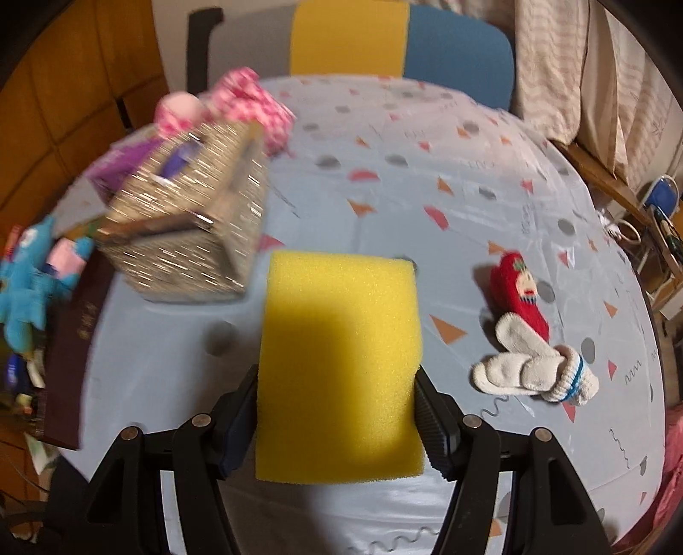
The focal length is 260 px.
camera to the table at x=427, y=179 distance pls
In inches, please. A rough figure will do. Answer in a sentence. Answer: The depth is 12 inches.
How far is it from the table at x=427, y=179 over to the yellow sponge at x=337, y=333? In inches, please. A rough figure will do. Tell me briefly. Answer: Around 12 inches.
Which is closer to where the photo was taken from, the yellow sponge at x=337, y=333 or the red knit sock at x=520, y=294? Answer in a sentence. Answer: The yellow sponge is closest.
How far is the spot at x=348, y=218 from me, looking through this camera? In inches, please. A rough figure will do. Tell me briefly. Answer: Depth: 11 inches.
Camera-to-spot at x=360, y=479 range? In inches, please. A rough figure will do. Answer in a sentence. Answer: The camera is 3 inches from the spot at x=360, y=479.
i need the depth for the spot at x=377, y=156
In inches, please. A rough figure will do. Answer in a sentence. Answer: It's roughly 13 inches from the lens.
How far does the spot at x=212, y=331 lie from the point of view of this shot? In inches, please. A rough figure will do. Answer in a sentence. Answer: The depth is 8 inches.
